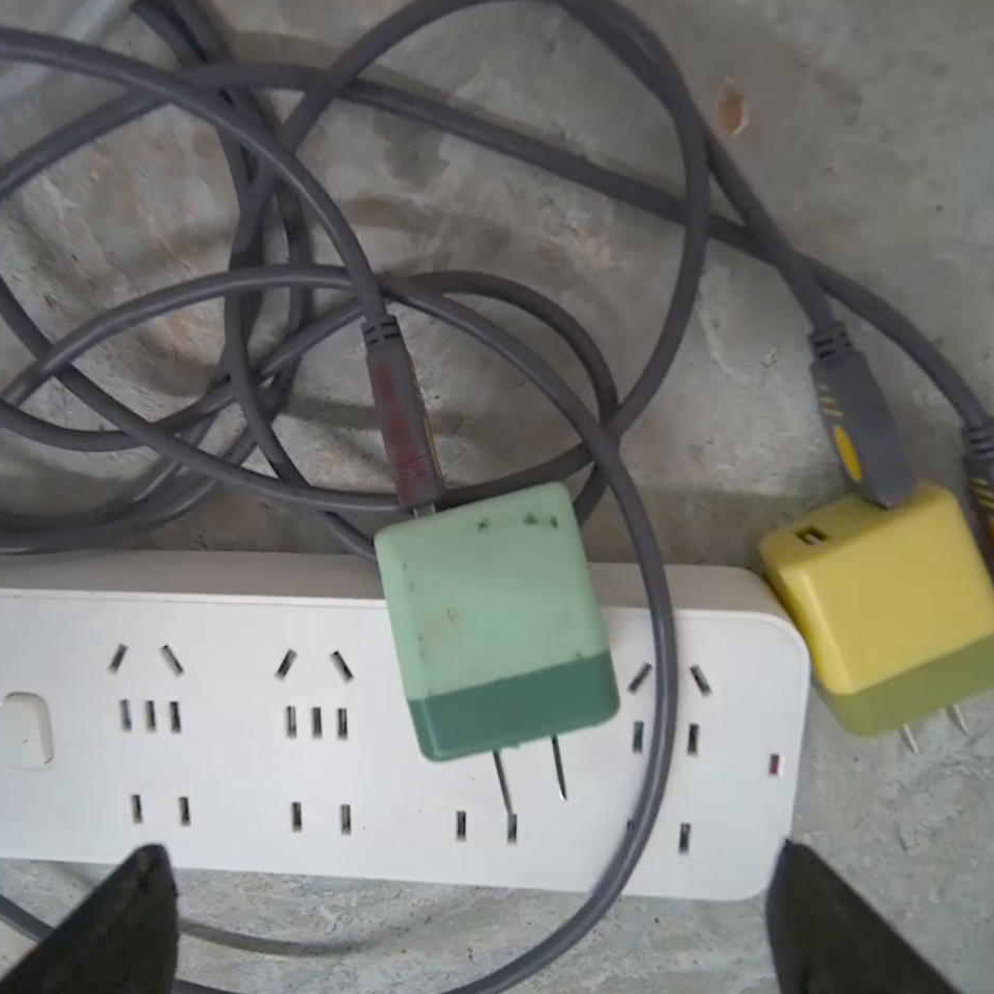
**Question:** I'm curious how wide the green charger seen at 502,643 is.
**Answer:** 1.6 inches.

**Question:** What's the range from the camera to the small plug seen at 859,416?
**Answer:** 6.3 inches.

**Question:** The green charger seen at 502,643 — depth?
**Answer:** 5.6 inches.

